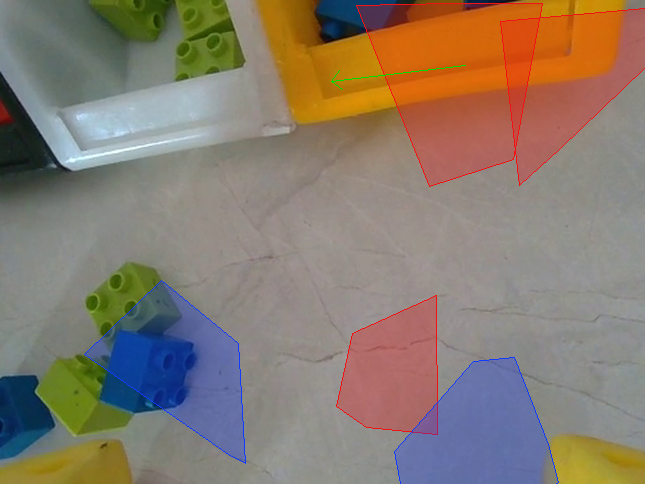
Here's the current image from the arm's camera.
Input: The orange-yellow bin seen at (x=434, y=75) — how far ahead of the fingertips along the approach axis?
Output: 13.0 cm
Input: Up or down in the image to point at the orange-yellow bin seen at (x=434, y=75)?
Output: up
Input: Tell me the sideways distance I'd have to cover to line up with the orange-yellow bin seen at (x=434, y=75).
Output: right 3.8 cm
